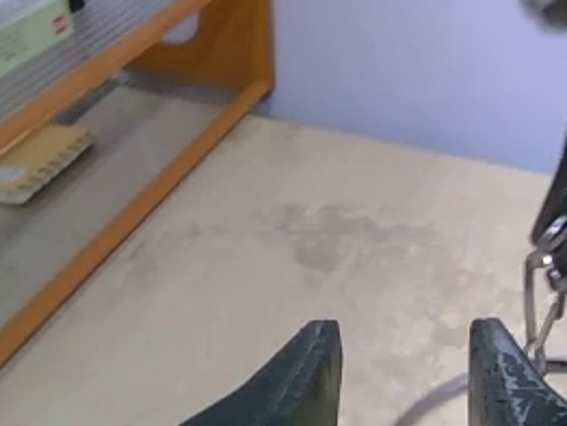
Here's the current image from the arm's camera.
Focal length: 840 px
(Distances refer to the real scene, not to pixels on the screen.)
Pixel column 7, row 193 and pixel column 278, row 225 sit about 9 inches from each other.
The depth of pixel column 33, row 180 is 31 inches.
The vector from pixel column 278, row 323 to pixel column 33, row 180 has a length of 11 inches.
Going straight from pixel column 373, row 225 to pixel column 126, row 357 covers 9 inches.
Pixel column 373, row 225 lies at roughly 28 inches from the camera.
